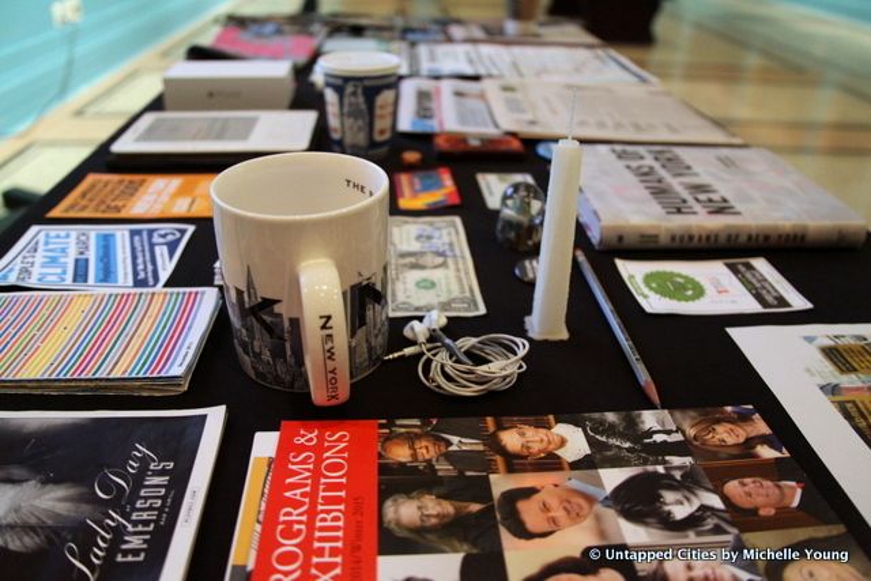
### Could you tell me how far apart the white taper candle at (557, 245) and the white box at (229, 85) really are (cm)? A rough figure will do. Number only.
45

### The point at (606, 457) and the white ceramic mug at (304, 267): distance (cm)? A rough figure will do. Number only.
18

### How far away from the viewer does the white taper candle sit (cm)? A rough figure will do. Number only.
49

### Which sits further from the lens, the white card at (709, 286) or the white ceramic mug?
white card

### Say the depth of the white box. (Unit: cm) A rough figure will do. Number only.
82

### What distance is the point at (615, 308) from the camera at (cm)? A rough figure will do. Number only.
55

